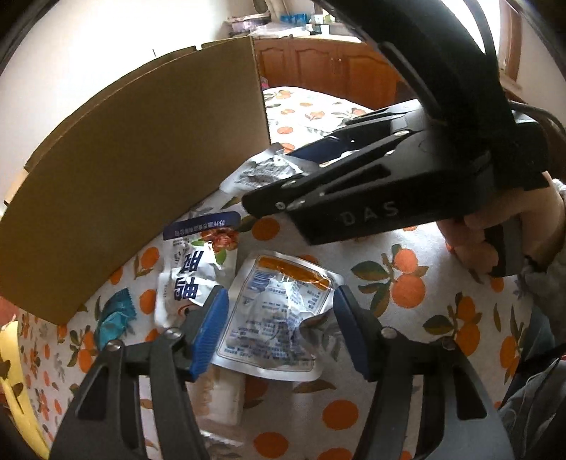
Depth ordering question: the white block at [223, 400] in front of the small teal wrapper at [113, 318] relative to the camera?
Yep
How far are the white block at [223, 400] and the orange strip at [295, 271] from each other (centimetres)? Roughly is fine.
10 cm
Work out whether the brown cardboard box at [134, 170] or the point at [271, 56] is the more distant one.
The point at [271, 56]
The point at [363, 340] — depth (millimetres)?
71 mm
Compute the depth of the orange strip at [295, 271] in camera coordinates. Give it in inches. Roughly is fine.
5 in
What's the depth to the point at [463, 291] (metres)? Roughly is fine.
0.12 m
